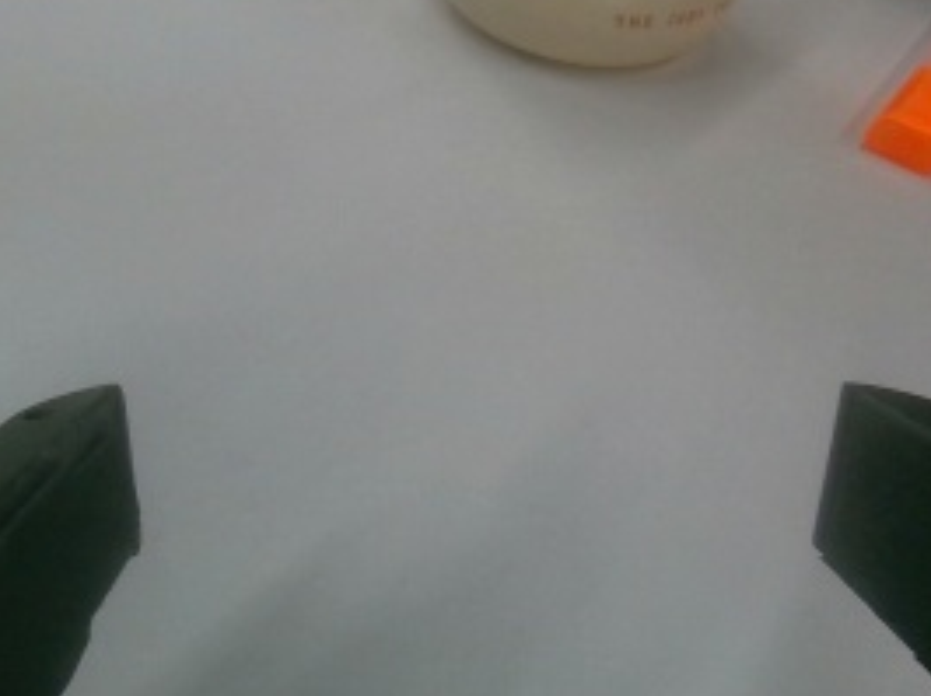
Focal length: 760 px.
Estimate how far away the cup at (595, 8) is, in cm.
23.9
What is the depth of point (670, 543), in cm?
14.6
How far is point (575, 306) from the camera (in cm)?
18.2
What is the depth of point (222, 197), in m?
0.196
